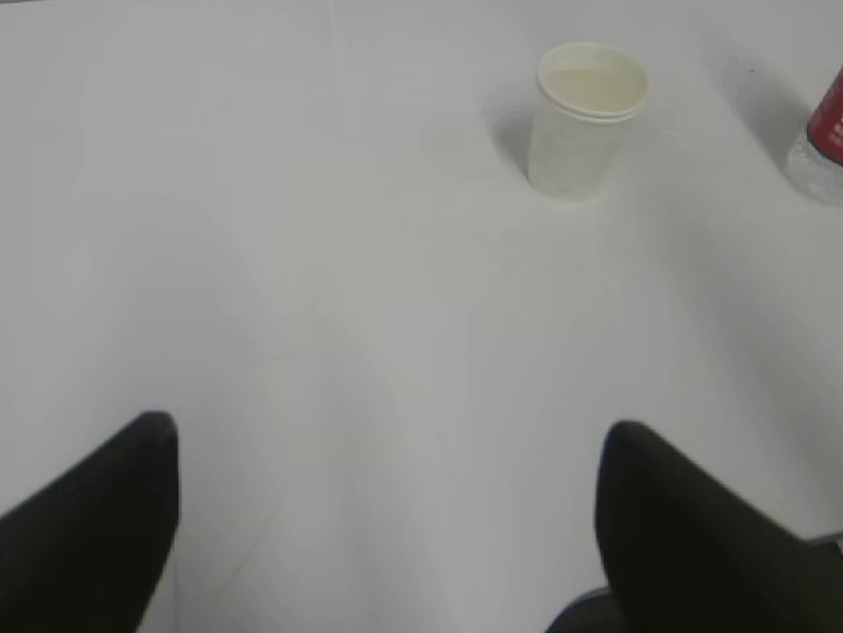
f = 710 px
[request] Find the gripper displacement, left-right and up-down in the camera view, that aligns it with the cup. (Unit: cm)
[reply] right by 13; up by 2
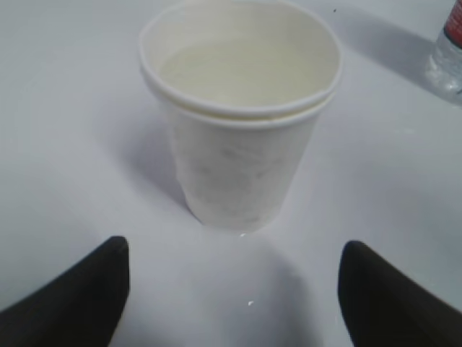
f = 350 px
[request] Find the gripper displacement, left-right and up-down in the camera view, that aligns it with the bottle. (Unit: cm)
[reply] right by 14; up by 4
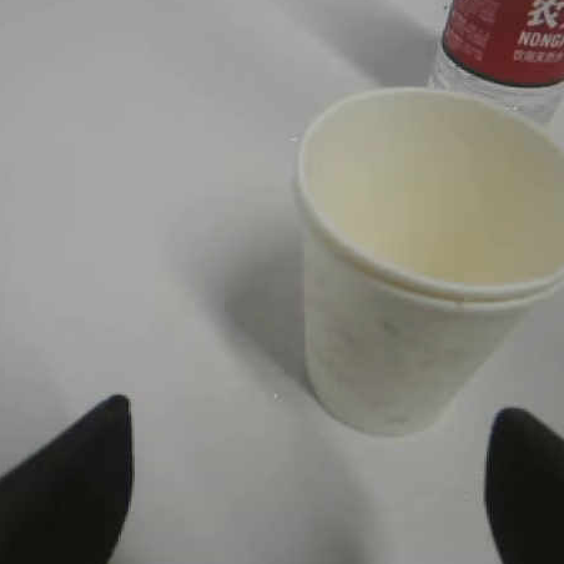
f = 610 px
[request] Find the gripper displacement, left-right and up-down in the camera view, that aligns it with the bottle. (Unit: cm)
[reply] right by 9; up by 7
